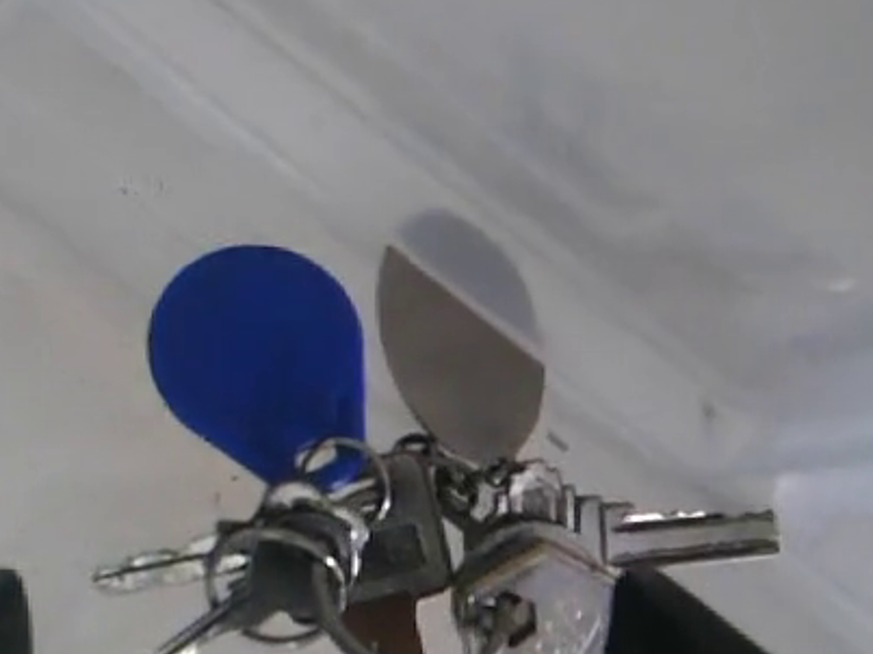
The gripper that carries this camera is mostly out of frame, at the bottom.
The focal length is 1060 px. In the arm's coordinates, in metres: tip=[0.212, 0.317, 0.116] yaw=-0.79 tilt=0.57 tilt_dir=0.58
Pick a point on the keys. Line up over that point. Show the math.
Keys: at (384, 533)
Where the gripper would land: (305, 626)
Gap right in the picture ≈ 0.012 m
Gap up in the picture ≈ 0.012 m
Picture right, in the arm's axes = (cos(yaw), sin(yaw)) = (cos(-0.79), sin(-0.79)) = (0.704, -0.710)
Picture up, in the arm's axes = (-sin(yaw), cos(yaw)) = (0.710, 0.704)
Move = gap right × picture right + gap up × picture up = 0.012 × (0.704, -0.710) + 0.012 × (0.710, 0.704) = (0.017, 0.000) m
Goal = tip + move = (0.212, 0.317) + (0.017, 0.000) = (0.229, 0.317) m
Distance to move = √(0.017² + 0.000²) = 0.017 m
Already lined up (within 0.02 m)? 0.017 < 0.02, so yes
